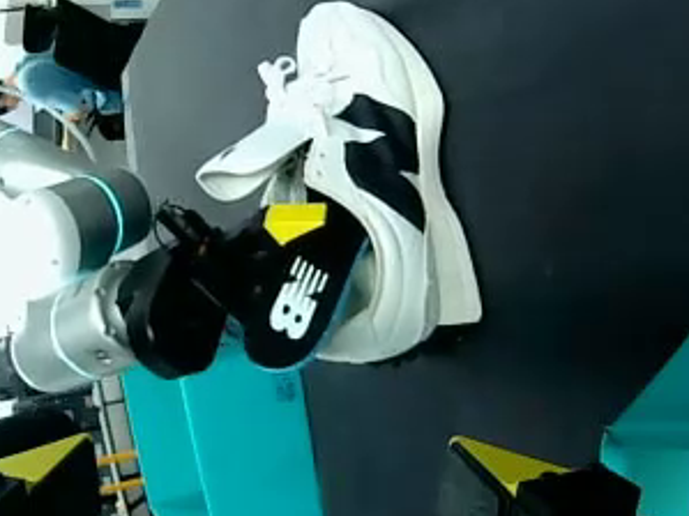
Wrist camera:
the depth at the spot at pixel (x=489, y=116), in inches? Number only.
12.3
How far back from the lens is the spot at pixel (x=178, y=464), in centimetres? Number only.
77.1
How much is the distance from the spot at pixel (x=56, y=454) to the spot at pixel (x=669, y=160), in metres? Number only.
0.289
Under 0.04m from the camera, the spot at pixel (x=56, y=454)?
No
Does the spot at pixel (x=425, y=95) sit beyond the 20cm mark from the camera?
Yes
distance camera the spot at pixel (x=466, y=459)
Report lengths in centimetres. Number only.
9.3
